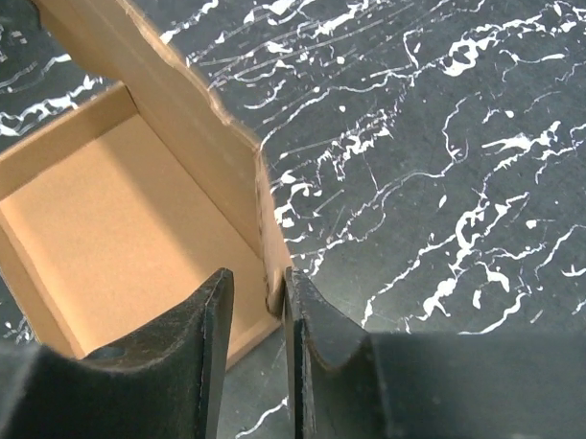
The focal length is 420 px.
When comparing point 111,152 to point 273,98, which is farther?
point 273,98

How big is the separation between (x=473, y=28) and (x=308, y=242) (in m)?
0.24

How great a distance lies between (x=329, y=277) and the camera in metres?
0.27

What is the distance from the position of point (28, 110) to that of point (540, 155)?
15.40 inches

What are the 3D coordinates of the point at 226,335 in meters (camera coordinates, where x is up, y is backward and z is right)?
(-0.036, -0.128, -0.021)

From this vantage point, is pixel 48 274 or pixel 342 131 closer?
pixel 48 274

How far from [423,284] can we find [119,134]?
24.2cm

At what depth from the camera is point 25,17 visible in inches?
8.45

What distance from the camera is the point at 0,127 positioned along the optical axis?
12.44 inches

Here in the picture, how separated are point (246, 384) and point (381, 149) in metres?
0.19

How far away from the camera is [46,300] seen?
0.846 ft

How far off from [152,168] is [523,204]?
0.856ft

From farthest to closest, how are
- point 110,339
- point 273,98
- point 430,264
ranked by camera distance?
point 273,98, point 430,264, point 110,339

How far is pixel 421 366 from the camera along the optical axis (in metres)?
0.03

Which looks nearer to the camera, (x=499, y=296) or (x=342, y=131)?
(x=499, y=296)

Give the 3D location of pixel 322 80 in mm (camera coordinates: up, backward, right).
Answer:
(110, -333, 23)

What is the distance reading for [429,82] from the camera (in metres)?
0.33

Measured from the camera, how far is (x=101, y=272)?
0.27 meters

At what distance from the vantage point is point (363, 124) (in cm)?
31.6

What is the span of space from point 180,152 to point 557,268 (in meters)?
0.26

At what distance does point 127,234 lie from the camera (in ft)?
0.91

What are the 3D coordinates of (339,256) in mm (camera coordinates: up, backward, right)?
(-24, -274, 30)

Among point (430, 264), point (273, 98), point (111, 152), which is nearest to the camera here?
point (430, 264)
